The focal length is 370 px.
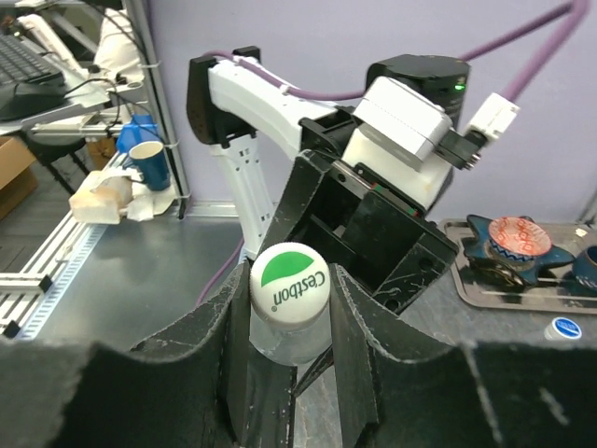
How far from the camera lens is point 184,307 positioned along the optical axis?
699 mm

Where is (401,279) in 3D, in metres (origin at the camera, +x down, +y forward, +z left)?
(0.031, 0.203, -0.058)

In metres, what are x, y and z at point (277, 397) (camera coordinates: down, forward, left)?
(0.270, 0.569, 0.030)

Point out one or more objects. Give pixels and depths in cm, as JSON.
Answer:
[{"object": "cap", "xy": [289, 277], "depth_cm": 13.4}]

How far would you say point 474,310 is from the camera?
0.687 metres

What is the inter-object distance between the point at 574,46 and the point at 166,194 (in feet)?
3.032

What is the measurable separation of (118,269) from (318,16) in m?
0.643

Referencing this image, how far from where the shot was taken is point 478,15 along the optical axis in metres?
0.642

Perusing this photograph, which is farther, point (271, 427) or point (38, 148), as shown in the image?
point (38, 148)

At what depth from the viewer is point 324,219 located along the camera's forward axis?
0.251 meters

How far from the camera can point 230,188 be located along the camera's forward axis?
556 millimetres

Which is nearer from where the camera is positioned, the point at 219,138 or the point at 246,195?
the point at 219,138

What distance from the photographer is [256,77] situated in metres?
0.411

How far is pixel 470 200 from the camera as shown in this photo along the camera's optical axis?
2.967ft

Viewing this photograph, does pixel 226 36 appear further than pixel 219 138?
Yes

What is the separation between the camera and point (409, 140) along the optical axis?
0.166m

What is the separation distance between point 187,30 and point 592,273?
90.5 centimetres

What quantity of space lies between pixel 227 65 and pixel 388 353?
0.435 meters
